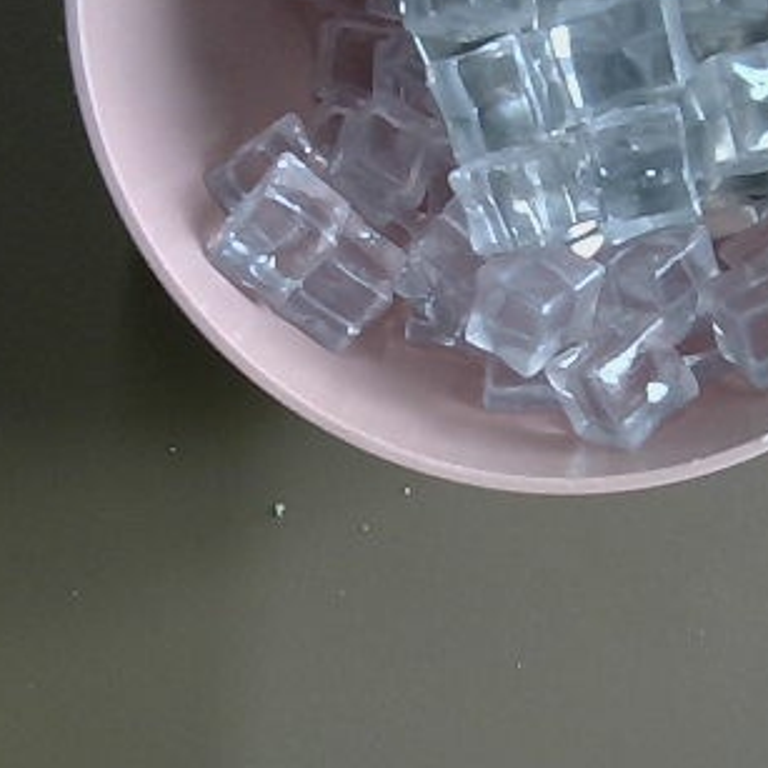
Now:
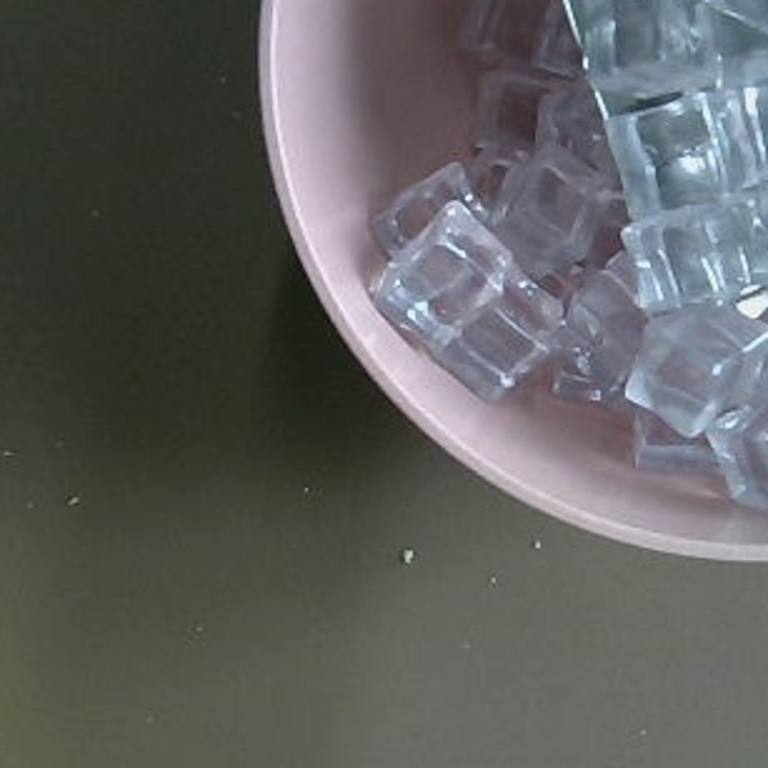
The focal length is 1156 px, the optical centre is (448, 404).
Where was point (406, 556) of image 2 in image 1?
[277, 510]
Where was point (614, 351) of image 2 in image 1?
[454, 296]
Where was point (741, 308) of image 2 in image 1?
[576, 248]
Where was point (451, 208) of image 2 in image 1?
[282, 160]
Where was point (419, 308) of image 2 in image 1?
[261, 263]
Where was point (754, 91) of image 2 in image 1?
[563, 31]
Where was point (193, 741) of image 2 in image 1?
[77, 705]
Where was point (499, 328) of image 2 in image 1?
[340, 279]
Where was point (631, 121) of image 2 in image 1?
[453, 65]
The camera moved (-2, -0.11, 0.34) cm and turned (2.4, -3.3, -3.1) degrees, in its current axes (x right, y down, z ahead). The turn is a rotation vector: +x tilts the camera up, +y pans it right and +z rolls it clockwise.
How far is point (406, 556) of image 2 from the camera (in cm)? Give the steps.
Match in image 1: (277, 510)
Lens distortion: small
Without the rotation = (277, 510) rotated by (-2.4, 3.3, 3.1) degrees = (337, 551)
Parallax in x = 337 − 406 = -69 px
Pixels from centre = 337 − 448 = -111 px
Depth = (focal length × move right − pixels from centre × move ahead) / parallax = (1156 × (-2) − (-111) × 0.34) / (-69) = (-2312 − (-37.74)) / (-69) = -2274.26 / (-69) = 33.0 cm
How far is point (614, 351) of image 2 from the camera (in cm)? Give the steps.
Match in image 1: (454, 296)
Lens distortion: small
Without the rotation = (454, 296) rotated by (-2.4, 3.3, 3.1) degrees = (525, 347)
Parallax in x = 525 − 614 = -89 px
Pixels from centre = 525 − 448 = 77 px
Depth = (focal length × move right − pixels from centre × move ahead) / parallax = (1156 × (-2) − 77 × 0.34) / (-89) = (-2312 − 26.18) / (-89) = -2338.18 / (-89) = 26.3 cm
